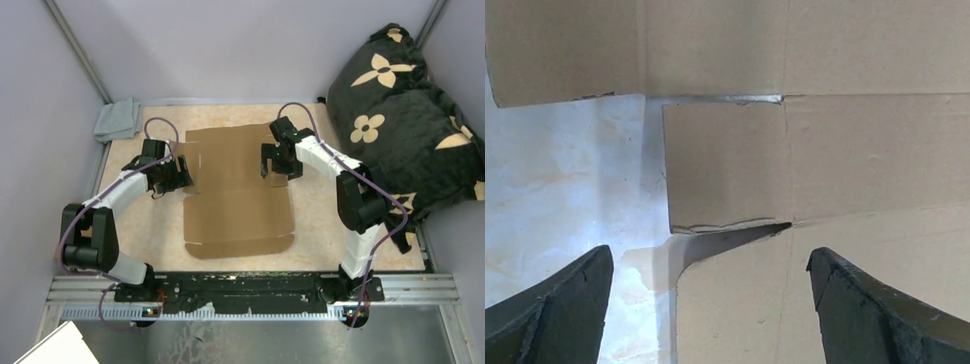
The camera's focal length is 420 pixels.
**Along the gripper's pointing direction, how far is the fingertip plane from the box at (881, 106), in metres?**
about 0.089 meters

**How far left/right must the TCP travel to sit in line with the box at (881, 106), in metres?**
0.081 meters right

